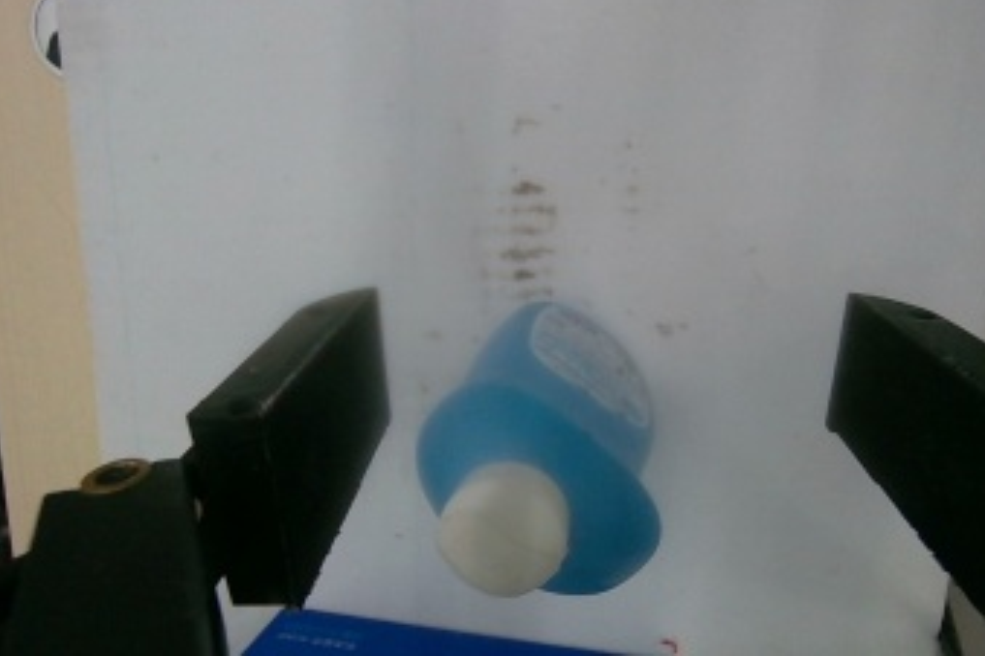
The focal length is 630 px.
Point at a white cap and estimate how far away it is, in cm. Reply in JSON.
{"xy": [507, 512], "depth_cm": 15.3}
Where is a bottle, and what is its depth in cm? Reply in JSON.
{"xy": [536, 439], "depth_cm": 17.8}
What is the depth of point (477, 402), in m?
0.19
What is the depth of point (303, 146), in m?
0.34
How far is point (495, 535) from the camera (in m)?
0.15
